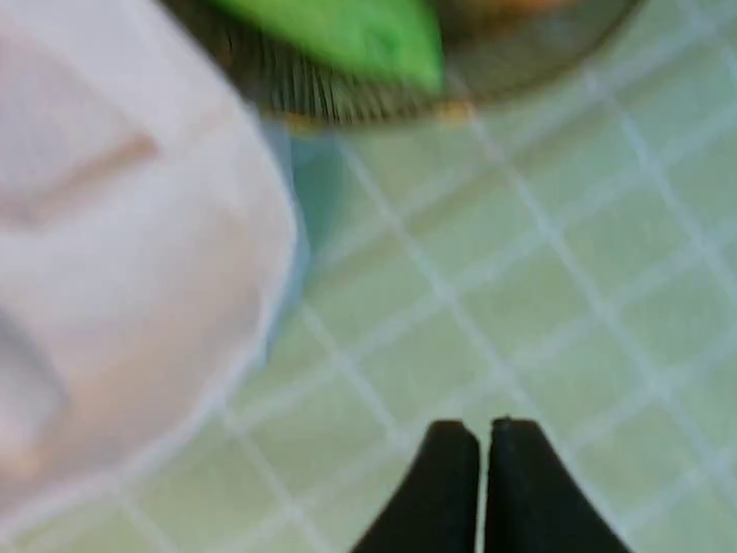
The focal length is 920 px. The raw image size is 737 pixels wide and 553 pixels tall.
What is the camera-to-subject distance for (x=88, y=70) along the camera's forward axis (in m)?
0.300

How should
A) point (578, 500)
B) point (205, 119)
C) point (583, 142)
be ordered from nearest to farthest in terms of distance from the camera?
point (578, 500)
point (205, 119)
point (583, 142)

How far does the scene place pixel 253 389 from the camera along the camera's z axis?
0.351 metres

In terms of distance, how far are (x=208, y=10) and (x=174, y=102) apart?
40 millimetres

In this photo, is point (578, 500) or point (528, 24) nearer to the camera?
point (578, 500)

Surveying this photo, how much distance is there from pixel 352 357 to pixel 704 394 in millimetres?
135

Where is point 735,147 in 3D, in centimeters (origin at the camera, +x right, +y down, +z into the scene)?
(13.9, -4.9, 34.0)

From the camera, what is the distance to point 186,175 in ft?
1.109

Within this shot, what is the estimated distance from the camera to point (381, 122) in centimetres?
30.9

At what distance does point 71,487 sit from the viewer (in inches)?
12.32

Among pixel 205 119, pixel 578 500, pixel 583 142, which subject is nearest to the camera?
pixel 578 500

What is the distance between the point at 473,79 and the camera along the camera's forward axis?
0.318m

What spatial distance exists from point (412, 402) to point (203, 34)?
5.95 inches

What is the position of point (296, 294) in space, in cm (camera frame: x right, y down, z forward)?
(-2.6, 0.7, 34.8)

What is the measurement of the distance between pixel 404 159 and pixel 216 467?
133 millimetres

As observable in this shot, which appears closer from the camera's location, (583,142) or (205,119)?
(205,119)

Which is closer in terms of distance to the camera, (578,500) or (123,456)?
(578,500)

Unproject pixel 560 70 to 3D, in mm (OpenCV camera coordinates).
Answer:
(69, -75, 329)

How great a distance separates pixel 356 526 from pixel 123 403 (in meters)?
0.096

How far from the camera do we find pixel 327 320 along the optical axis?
34.9 centimetres

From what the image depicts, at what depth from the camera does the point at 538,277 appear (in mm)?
345

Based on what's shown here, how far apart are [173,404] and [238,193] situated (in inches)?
2.86

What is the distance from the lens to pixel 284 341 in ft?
1.147
